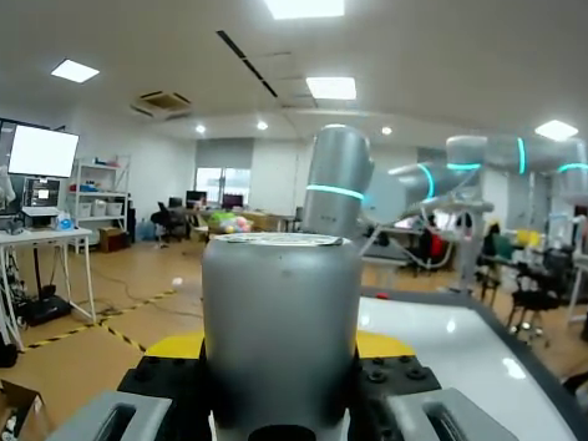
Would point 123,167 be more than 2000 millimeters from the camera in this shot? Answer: Yes
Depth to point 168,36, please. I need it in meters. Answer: 1.919 meters
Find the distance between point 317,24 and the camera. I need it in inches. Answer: 72.7 inches
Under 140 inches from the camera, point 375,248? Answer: Yes
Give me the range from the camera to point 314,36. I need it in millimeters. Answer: 2055 millimeters
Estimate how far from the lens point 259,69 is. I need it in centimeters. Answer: 277.1 centimeters
